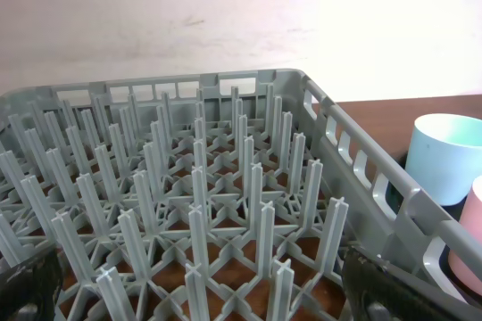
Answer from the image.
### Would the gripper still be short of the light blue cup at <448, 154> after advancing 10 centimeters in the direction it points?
yes

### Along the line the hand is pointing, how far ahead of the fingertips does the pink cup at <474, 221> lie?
11.1 centimeters

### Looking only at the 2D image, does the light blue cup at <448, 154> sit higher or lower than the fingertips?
higher

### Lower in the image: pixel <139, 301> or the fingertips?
pixel <139, 301>

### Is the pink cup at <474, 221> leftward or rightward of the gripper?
right

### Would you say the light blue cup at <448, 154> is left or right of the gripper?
right

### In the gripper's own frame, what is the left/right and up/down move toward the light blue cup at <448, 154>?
right by 24.1 centimeters / down by 4.6 centimeters

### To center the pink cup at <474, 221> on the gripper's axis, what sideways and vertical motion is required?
right by 21.2 centimeters / down by 6.9 centimeters

